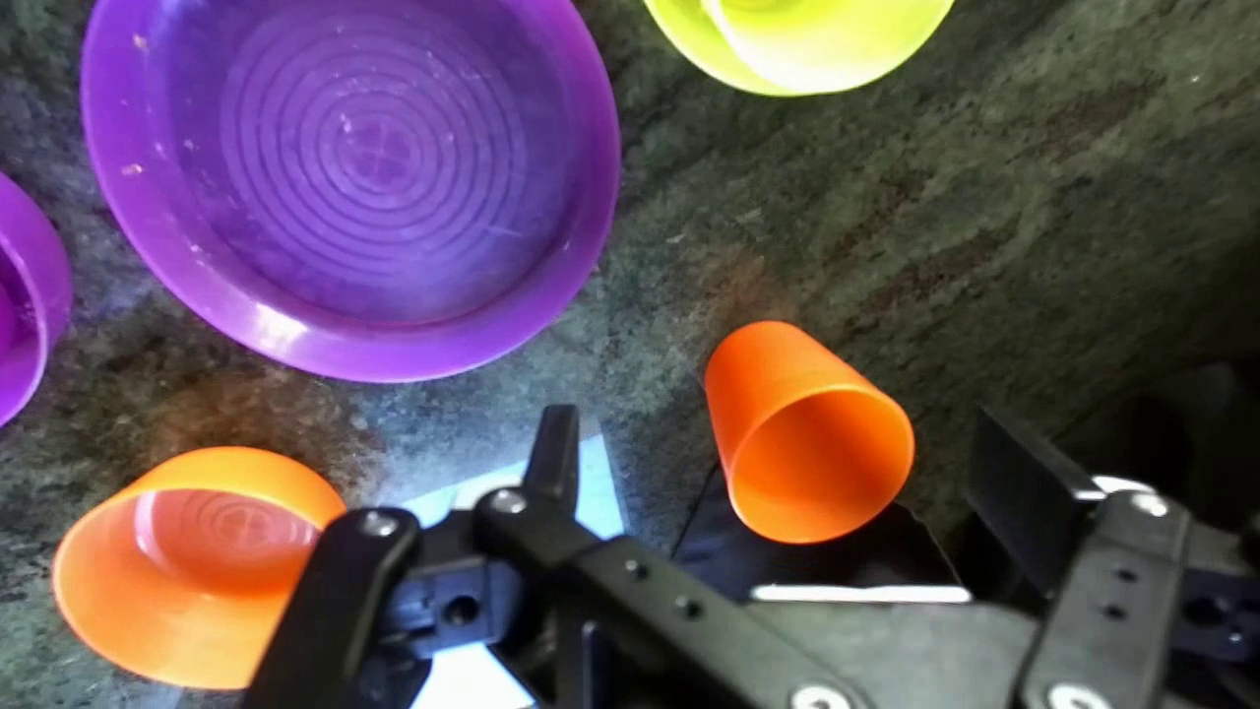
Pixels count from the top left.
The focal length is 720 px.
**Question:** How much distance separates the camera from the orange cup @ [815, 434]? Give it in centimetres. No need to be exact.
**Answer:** approx. 34 centimetres

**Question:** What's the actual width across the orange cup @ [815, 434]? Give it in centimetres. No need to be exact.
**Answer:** approx. 10 centimetres

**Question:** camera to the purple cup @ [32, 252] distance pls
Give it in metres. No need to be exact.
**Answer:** approx. 0.25 metres

